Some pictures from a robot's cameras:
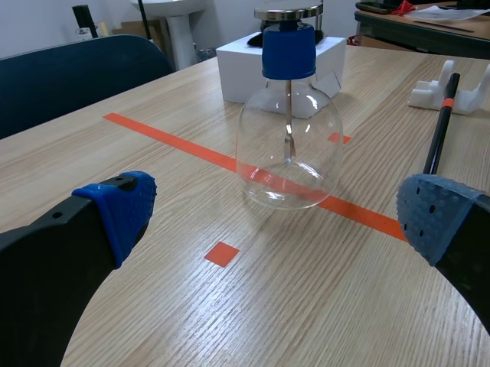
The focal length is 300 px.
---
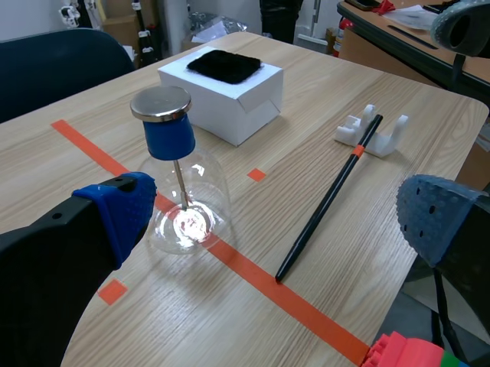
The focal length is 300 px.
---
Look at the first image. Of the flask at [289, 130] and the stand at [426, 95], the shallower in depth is the flask.
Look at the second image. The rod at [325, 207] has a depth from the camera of 13.3 inches.
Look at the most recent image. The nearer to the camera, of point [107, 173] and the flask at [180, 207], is the flask at [180, 207].
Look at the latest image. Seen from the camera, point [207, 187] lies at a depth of 10.6 inches.
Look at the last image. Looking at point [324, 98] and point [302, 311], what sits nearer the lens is point [302, 311].
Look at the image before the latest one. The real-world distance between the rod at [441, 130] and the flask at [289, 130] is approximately 8.0 inches.
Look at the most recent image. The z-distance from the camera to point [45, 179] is 15.2 inches.
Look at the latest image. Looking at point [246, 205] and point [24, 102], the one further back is point [24, 102].
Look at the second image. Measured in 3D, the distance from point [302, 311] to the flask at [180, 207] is 5.6 inches.
